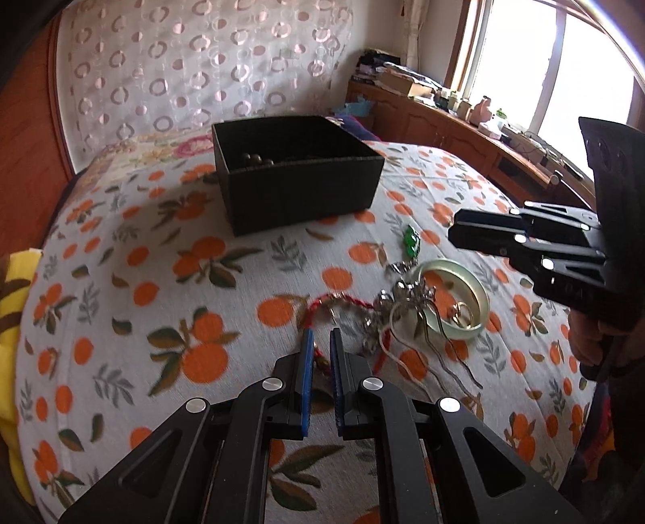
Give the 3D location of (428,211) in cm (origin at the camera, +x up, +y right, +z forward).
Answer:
(6.9, 11.7, 24.9)

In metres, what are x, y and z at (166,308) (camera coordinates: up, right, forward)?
(-0.022, -0.101, 0.136)

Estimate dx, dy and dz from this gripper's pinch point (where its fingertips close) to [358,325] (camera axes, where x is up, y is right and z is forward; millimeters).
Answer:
(3, 23, 20)

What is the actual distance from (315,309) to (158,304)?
10.5 centimetres

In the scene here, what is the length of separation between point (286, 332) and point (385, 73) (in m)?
2.08

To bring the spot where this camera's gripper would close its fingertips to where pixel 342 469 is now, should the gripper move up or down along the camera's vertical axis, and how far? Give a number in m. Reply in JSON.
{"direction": "down", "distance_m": 0.062}

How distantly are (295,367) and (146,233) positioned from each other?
180 mm

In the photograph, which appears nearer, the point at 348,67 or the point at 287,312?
the point at 287,312

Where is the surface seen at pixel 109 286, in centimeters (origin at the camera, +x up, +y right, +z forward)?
(-0.9, -16.1, 13.6)

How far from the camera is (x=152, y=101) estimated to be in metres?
1.18

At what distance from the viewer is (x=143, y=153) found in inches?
31.67

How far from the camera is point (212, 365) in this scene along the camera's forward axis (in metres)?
0.12

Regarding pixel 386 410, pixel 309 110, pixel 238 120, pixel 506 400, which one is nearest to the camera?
pixel 386 410

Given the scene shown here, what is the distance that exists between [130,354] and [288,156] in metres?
0.25

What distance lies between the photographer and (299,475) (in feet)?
0.30

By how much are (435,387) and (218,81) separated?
2.12 meters

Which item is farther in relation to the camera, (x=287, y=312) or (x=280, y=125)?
(x=280, y=125)

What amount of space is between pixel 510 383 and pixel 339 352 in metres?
0.14

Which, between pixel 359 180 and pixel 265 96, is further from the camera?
pixel 265 96

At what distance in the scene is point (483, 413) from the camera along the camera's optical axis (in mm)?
117

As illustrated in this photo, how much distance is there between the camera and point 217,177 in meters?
0.24

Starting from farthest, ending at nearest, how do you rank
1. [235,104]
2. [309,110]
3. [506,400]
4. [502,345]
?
1. [309,110]
2. [235,104]
3. [502,345]
4. [506,400]

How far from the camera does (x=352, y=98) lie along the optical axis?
1796 mm

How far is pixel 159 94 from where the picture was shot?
116.8 centimetres

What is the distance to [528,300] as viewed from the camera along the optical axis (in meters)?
0.19

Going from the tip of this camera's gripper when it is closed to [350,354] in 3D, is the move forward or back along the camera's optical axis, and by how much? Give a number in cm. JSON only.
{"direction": "back", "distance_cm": 3.3}

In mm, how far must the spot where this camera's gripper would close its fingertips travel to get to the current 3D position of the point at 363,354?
28
